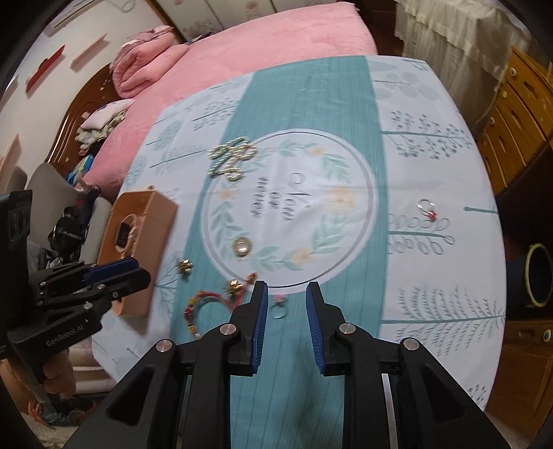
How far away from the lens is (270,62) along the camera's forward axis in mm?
588

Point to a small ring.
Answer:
(278,309)

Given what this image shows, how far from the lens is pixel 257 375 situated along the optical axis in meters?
0.175

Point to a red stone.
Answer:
(428, 209)

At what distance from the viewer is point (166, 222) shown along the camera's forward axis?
262mm

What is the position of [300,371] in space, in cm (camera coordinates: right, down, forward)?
(1.4, 12.3, 16.6)

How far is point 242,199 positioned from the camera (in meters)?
0.244

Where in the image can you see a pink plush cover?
(263,41)

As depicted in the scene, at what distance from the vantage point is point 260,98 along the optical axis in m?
0.308

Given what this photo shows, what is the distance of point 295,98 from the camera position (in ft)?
0.918

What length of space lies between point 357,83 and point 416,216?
9.44 inches

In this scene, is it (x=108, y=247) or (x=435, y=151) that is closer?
(x=435, y=151)

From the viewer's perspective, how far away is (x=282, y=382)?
16.7cm

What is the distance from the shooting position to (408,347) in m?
0.063

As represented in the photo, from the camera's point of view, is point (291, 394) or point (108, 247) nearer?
point (291, 394)

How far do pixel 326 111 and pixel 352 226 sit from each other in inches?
6.82

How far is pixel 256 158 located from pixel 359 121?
0.470ft

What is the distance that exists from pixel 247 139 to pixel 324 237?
0.595 feet

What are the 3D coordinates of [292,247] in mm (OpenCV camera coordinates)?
(7, 9, 207)
